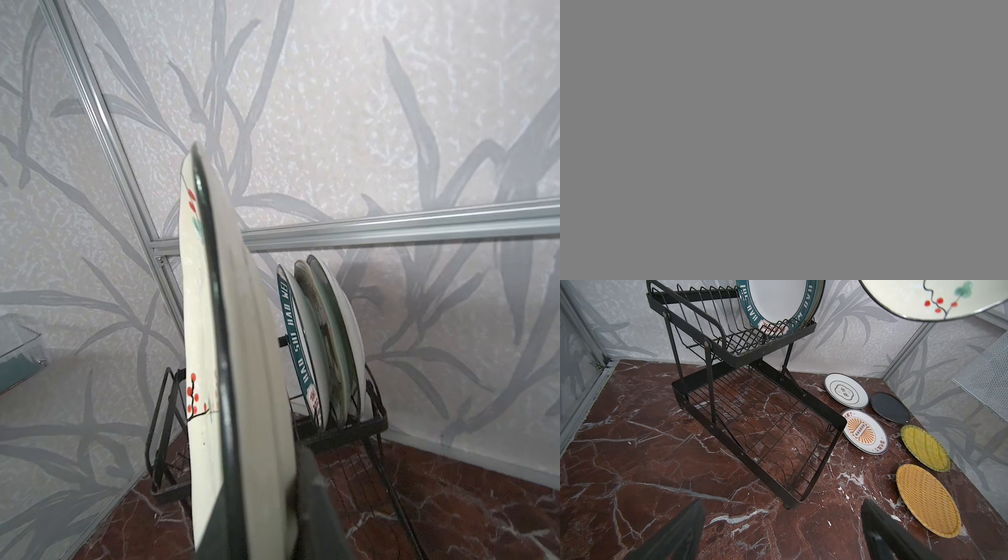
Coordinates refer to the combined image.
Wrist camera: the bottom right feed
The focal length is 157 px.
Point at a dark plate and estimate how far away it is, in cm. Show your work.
Location: (889, 407)
Endpoints: (870, 397), (911, 418)
Size in pixels = sqrt((911 - 870)^2 + (418 - 397)^2) = 46 px
Physical size ≈ 18.6 cm
Distance = focal length * physical size / size in pixels = 157 * 18.6 / 46 = 63.5 cm
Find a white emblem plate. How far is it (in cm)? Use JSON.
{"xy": [846, 394], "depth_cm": 67.0}
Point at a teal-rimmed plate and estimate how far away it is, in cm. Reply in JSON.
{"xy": [778, 304], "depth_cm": 37.5}
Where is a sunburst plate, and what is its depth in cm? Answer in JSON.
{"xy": [863, 432], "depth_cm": 55.2}
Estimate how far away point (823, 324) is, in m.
0.602
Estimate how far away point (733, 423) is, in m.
0.446
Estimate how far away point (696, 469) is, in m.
0.347
